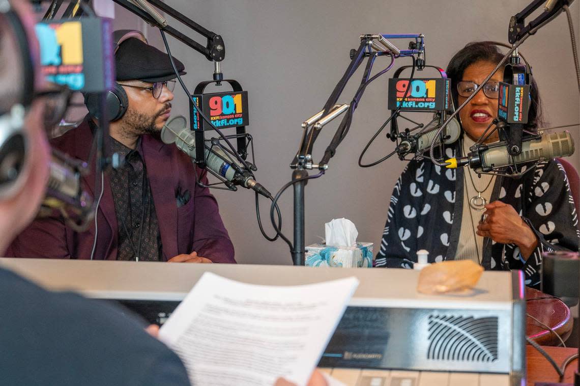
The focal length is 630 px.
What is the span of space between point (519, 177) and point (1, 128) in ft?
6.26

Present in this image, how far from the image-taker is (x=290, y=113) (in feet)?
10.7

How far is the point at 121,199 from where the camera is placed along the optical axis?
1967 millimetres

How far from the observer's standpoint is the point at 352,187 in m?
3.21

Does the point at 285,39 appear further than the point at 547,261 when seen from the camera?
Yes

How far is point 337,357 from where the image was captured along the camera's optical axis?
0.85 meters

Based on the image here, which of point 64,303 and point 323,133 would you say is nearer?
point 64,303

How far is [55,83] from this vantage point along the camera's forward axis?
2.31 feet

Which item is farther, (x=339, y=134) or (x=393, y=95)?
(x=393, y=95)

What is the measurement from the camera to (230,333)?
2.43 feet

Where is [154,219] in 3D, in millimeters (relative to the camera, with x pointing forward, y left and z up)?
(2012, 434, -86)

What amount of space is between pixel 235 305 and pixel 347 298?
0.14 m

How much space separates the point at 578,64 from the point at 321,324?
0.65m

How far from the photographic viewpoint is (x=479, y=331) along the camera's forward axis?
0.80 metres

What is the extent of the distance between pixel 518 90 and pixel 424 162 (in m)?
0.95

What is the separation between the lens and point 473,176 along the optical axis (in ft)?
7.34

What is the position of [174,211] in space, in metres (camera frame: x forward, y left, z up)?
(2.01, 0.37, -0.06)

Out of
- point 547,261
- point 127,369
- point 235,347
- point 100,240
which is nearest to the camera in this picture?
point 127,369

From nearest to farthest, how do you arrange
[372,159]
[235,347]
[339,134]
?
1. [235,347]
2. [339,134]
3. [372,159]

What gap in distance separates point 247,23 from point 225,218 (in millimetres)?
1035

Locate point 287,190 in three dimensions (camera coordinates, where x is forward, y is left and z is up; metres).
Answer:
(3.43, 0.01, 0.01)

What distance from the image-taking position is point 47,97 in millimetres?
587

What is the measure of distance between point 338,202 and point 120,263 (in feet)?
7.39
